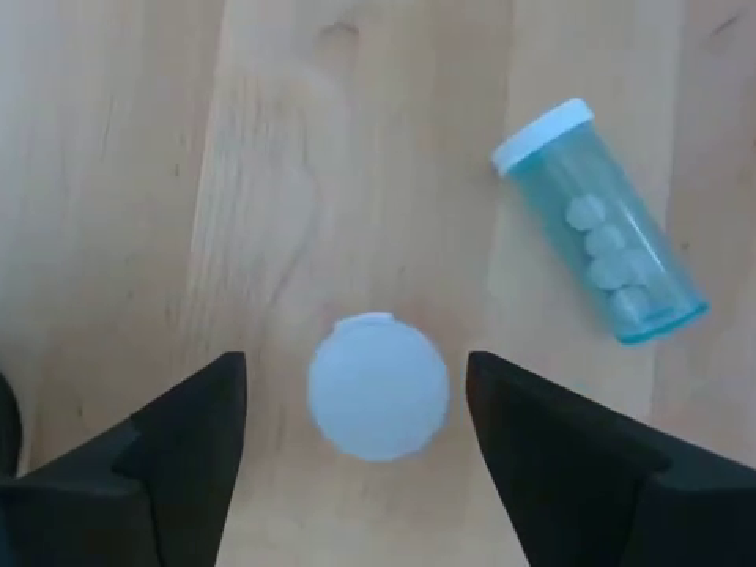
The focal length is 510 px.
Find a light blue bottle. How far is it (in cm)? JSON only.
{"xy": [604, 233], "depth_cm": 12.8}
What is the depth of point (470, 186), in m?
0.152
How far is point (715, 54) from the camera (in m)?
0.143
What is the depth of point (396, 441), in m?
0.092
